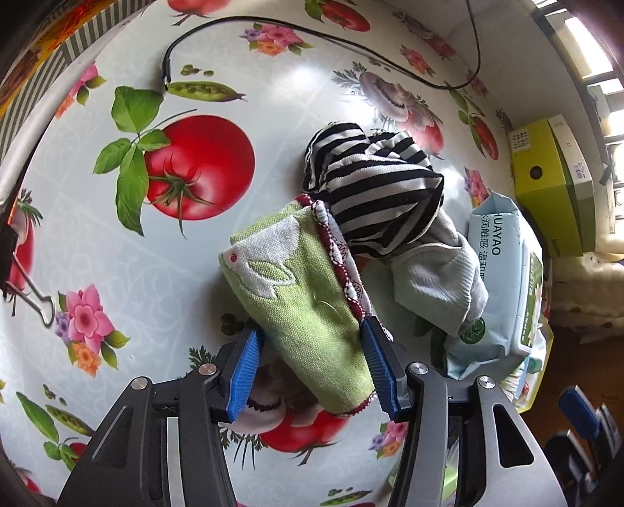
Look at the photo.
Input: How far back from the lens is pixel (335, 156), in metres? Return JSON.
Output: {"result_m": 0.122}
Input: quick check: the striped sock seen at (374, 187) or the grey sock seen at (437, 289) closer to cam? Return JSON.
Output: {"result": "striped sock"}
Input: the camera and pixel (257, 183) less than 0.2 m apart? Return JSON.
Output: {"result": true}
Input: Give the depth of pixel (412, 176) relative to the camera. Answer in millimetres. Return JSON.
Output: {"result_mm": 93}
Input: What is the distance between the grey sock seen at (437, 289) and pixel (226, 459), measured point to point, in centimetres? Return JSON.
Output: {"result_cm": 17.7}
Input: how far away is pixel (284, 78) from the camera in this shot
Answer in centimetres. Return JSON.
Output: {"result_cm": 13.6}
